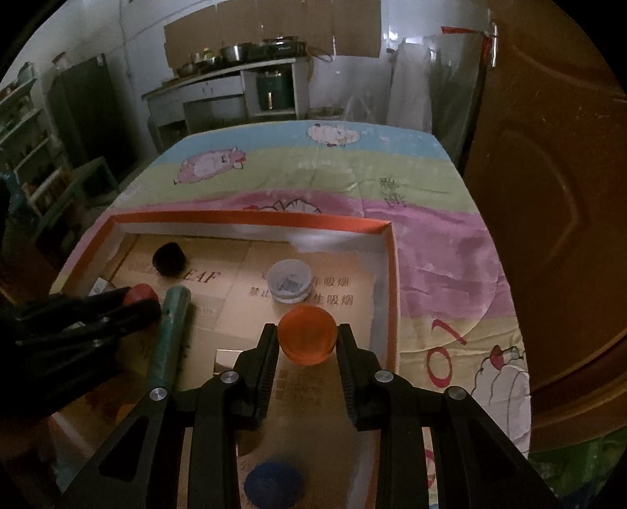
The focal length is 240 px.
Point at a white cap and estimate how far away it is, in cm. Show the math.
Pixel: (288, 276)
Edge pixels: (267, 281), (311, 281)
Span in pixels = 311 - 267 = 44 px
Physical span ≈ 3.0 cm
Depth = focal length · physical span / span in pixels = 240 · 3.0 / 44 = 16.4 cm
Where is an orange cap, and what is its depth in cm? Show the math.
Pixel: (305, 331)
Edge pixels: (307, 305), (307, 365)
Span in pixels = 365 - 305 = 60 px
Physical span ≈ 3.1 cm
Depth = focal length · physical span / span in pixels = 240 · 3.1 / 60 = 12.4 cm
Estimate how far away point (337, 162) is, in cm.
28.7
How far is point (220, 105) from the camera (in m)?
1.470
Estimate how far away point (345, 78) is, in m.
1.353
